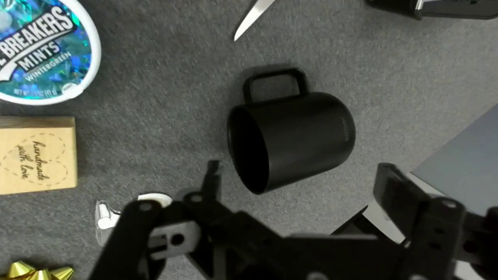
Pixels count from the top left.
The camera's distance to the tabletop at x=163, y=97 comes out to 24.8 cm.
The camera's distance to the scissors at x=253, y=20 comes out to 24.8 cm.
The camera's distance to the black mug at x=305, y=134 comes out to 23.8 cm.
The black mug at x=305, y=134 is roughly 11.9 cm across.
